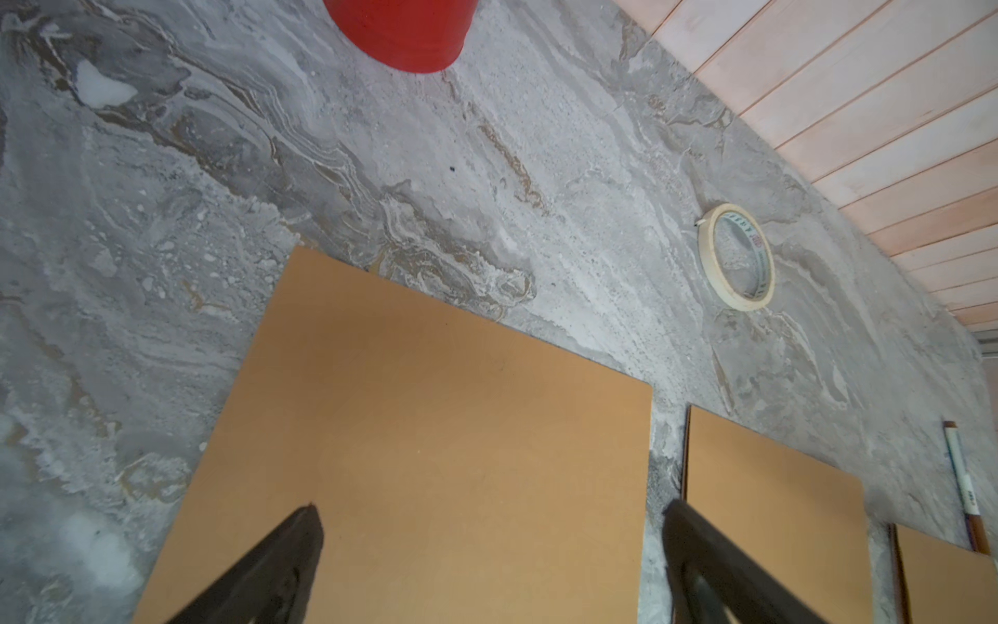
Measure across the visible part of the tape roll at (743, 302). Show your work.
Real size ≈ 9.0 cm
Opposite edges: (719, 206), (753, 309)
Apparent size = sqrt((753 - 719)^2 + (309 - 206)^2) = 108 px
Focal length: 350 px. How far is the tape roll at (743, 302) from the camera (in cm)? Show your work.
Distance = focal length * real size / apparent size = 350 * 9.0 / 108 = 29.2 cm
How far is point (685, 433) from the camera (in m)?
0.253
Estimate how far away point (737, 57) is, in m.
0.360
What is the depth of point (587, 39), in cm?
29.5
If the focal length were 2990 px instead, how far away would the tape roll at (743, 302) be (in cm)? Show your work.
Distance = focal length * real size / apparent size = 2990 * 9.0 / 108 = 249.2 cm
